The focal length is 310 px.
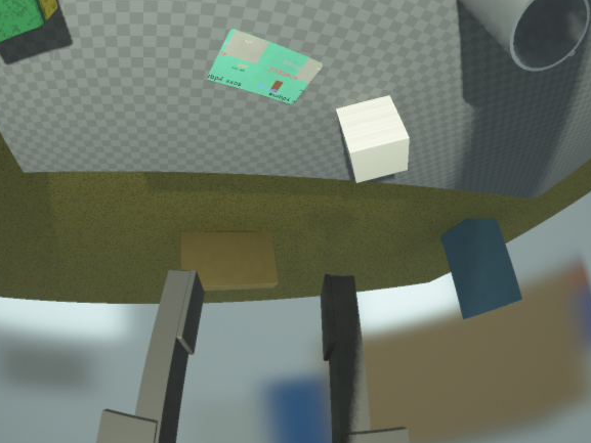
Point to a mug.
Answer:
[540, 23]

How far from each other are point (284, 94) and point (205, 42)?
0.090m

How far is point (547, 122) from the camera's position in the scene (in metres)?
0.343

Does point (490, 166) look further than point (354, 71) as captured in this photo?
Yes

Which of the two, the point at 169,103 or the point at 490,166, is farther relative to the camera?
the point at 490,166

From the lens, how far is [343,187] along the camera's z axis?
1903 millimetres

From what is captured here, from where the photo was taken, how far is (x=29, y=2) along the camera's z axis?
108 mm

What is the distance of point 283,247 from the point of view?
8.811ft

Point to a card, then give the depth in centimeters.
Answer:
[262, 68], 23.9 centimeters

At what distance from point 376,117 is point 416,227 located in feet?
8.857

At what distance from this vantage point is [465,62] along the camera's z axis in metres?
0.250

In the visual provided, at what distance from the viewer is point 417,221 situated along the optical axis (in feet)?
8.614

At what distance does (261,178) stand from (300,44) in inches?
57.92

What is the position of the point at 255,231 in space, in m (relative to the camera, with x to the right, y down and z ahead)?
(-0.296, 0.076, 2.307)

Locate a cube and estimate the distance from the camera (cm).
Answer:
(374,138), 27.4 cm

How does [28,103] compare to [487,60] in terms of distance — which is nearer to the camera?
[28,103]

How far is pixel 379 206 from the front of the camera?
7.286 ft

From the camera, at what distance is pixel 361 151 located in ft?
0.904

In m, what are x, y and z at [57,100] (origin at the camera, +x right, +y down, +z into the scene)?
(-0.218, -0.111, 0.213)

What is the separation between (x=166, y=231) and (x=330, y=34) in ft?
6.904
